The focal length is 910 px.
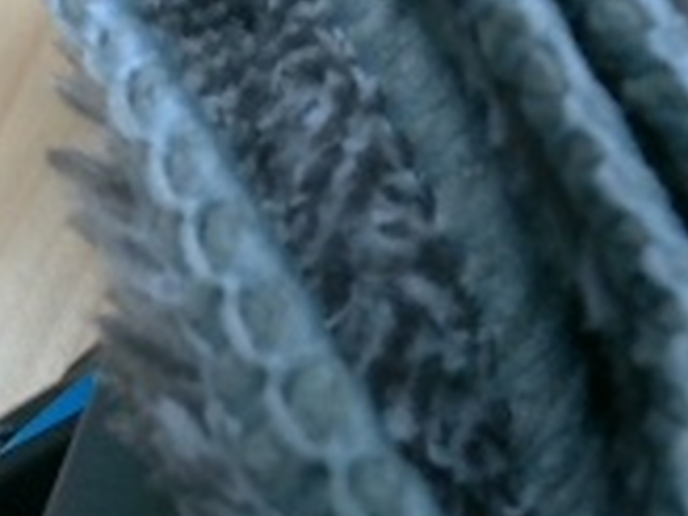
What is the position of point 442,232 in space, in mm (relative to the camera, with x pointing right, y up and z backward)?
(7, 2, -68)

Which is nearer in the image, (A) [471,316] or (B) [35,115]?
(A) [471,316]

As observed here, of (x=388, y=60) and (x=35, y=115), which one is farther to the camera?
(x=35, y=115)

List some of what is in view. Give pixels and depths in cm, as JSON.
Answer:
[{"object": "folded cloth", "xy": [425, 186], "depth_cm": 6.8}]

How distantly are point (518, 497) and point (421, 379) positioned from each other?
0.011 meters

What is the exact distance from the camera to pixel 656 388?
6.0 centimetres

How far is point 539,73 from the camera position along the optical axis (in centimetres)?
6.2

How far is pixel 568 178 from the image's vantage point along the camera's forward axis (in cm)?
6.2

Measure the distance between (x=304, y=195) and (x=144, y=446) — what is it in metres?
0.022

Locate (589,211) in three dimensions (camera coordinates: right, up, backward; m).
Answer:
(0.017, 0.003, -0.062)

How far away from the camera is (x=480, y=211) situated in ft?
0.221

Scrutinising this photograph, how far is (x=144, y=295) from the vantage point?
6.3 centimetres

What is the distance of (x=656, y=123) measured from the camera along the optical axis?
2.45 inches

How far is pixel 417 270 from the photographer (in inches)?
2.65

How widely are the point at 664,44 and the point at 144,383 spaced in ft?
0.142

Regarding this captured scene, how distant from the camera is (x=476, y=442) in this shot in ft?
0.217
